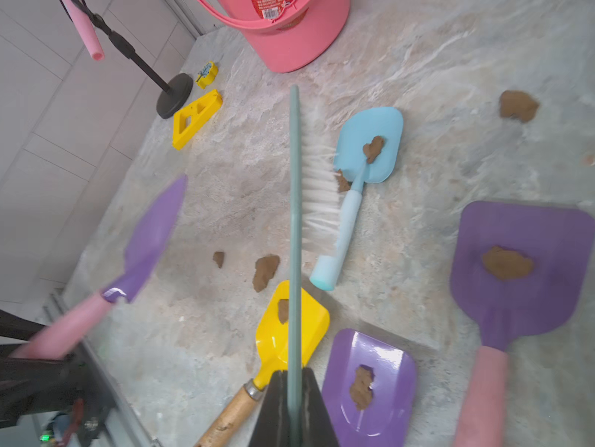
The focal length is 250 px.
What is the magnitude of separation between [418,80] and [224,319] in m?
0.358

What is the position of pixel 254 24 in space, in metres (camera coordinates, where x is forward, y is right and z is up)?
(0.346, -0.058, 0.247)

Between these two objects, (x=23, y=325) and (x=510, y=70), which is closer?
(x=23, y=325)

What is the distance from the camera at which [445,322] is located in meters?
0.203

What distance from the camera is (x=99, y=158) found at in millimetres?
610

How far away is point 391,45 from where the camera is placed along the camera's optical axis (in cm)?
34.8

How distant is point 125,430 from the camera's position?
0.324 m

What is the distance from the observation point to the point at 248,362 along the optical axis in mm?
274

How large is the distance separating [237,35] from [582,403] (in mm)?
741

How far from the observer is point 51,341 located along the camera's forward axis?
0.194 meters

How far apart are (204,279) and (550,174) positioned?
388 mm

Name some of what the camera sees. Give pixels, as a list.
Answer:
- brush (321, 185)

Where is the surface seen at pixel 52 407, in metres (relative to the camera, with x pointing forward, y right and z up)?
(0.349, -0.366, -0.255)

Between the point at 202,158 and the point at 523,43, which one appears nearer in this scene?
the point at 523,43

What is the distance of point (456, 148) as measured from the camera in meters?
0.254

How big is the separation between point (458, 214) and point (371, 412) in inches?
6.87

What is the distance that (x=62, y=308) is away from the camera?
0.537 metres

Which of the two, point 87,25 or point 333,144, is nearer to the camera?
point 333,144
